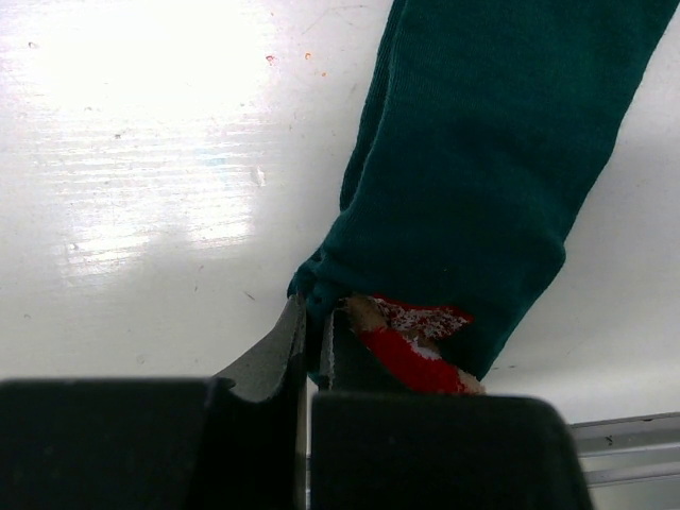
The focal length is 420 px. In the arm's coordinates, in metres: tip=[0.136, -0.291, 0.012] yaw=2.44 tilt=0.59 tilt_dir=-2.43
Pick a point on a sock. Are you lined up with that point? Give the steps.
Sock: pixel (508, 98)
Going straight down, the gripper lands at: (320, 297)
Error right in the image ≈ 0.059 m
Error up in the image ≈ 0.071 m
Image right, in the arm's axes = (cos(yaw), sin(yaw)) = (cos(2.44), sin(2.44)) = (-0.764, 0.645)
Image up, in the arm's axes = (-sin(yaw), cos(yaw)) = (-0.645, -0.764)
Move = error right × image right + error up × image up = 0.059 × (-0.764, 0.645) + 0.071 × (-0.645, -0.764) = (-0.091, -0.016) m
New position = tip + move = (0.136, -0.291) + (-0.091, -0.016) = (0.045, -0.307) m
Distance to move = √((-0.091)² + (-0.016)²) = 0.092 m
Lined up (within 0.02 m)? 0.092 ≥ 0.02, so no
